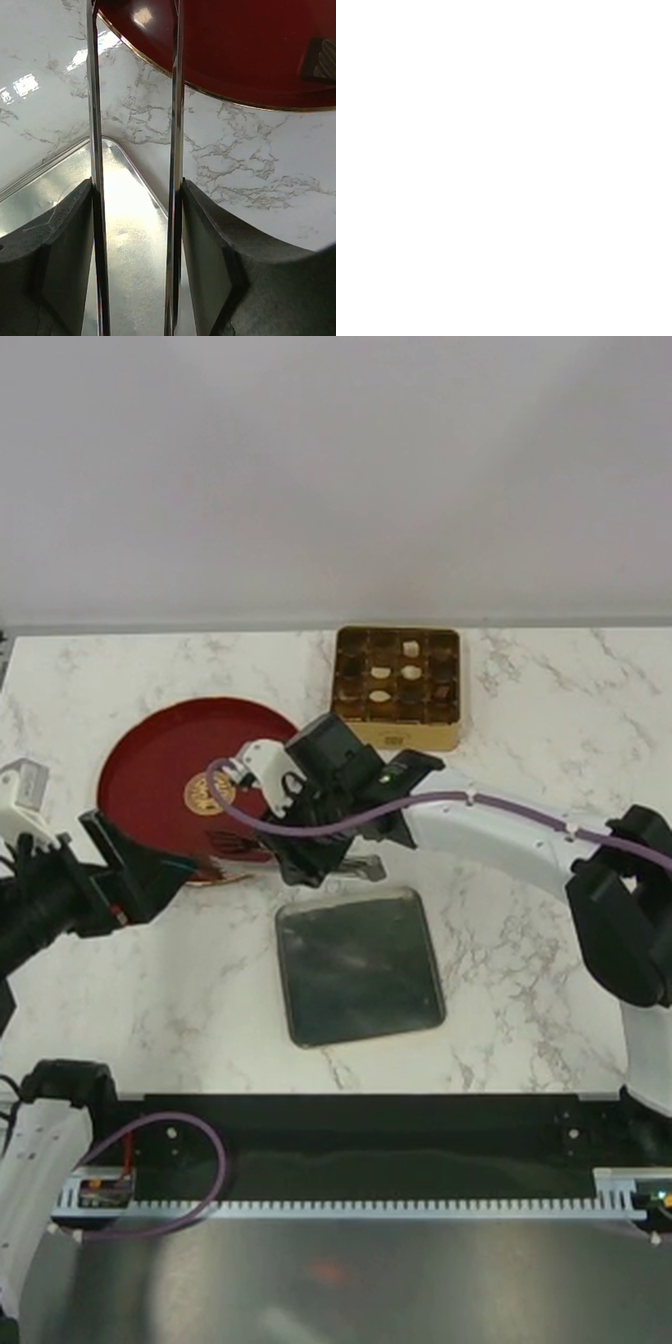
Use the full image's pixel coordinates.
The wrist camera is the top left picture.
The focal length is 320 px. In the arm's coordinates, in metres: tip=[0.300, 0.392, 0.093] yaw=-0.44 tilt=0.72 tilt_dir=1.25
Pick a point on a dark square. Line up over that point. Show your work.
Dark square: at (330, 59)
Where the gripper would land: (149, 157)
Gap right in the image ~ 0.107 m
Gap up in the image ~ 0.064 m
Image right, in the arm's axes = (cos(yaw), sin(yaw)) = (cos(-0.44), sin(-0.44)) = (0.905, -0.426)
Image up, in the arm's axes = (-sin(yaw), cos(yaw)) = (0.426, 0.905)
Move = gap right * image right + gap up * image up = 0.107 * (0.905, -0.426) + 0.064 * (0.426, 0.905) = (0.124, 0.012) m
Target = tip + move = (0.300, 0.392) + (0.124, 0.012) = (0.424, 0.404) m
Length of the move = sqrt(0.124**2 + 0.012**2) = 0.125 m
Lined up already (within 0.02 m)? 0.125 >= 0.02, so no
